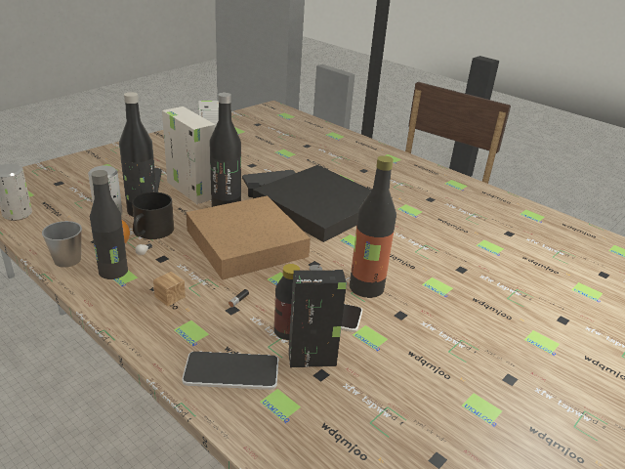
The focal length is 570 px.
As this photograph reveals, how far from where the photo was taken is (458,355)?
3.491ft

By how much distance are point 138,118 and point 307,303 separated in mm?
660

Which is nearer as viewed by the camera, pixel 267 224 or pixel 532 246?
pixel 267 224

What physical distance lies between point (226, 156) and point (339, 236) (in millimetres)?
336

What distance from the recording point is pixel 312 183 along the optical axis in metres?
1.545

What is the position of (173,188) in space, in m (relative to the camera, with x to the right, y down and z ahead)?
(-0.381, -0.127, 1.553)

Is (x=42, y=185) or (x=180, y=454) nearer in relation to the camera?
(x=42, y=185)

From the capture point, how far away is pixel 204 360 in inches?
39.30

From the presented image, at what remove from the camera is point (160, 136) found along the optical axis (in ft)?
6.076

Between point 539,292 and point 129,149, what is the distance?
981 mm

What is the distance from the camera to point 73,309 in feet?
3.615

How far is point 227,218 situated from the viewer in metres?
1.332

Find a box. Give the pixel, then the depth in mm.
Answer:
(246, 236), 1269 mm

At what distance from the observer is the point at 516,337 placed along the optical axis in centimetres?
111.8

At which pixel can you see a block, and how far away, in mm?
(169, 288), 1110 mm

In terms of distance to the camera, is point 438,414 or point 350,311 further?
point 350,311

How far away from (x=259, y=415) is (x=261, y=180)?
83.0cm

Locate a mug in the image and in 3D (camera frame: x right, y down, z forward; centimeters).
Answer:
(155, 219), at (-36.0, -3.5, 130.4)

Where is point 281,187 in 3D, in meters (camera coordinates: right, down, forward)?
(-0.082, -0.126, 1.513)

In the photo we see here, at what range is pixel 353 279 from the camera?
1196mm

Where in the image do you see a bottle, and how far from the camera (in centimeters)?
(136, 153), 131.9 centimeters
